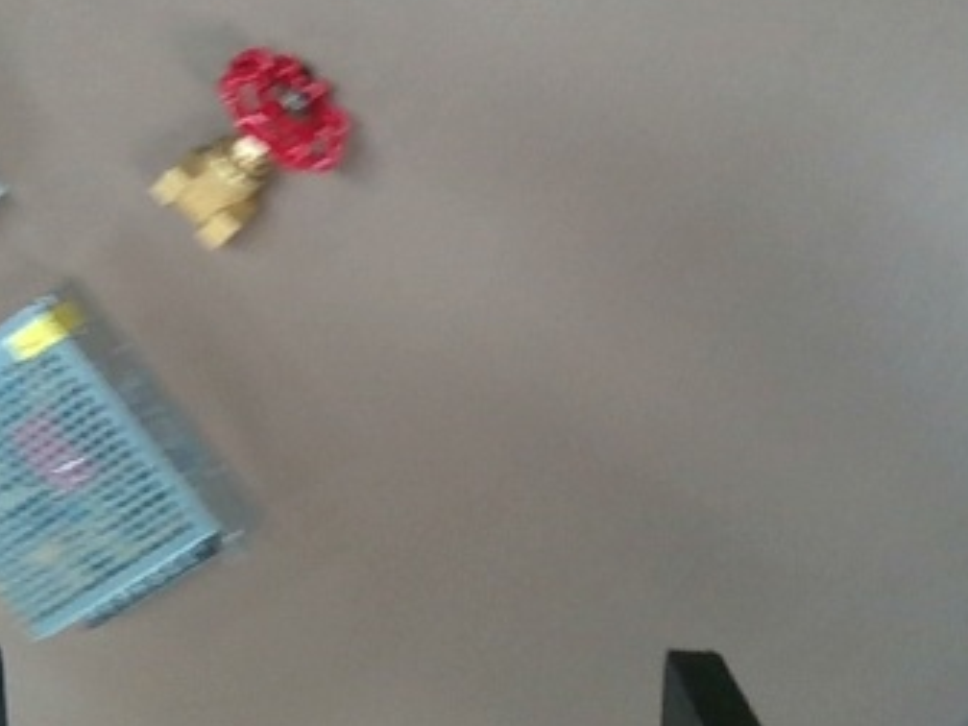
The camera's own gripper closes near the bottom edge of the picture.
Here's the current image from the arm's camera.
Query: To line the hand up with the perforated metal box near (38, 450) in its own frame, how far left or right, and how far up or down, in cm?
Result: left 13.7 and down 2.8
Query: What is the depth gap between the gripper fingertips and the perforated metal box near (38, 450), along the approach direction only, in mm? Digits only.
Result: 283
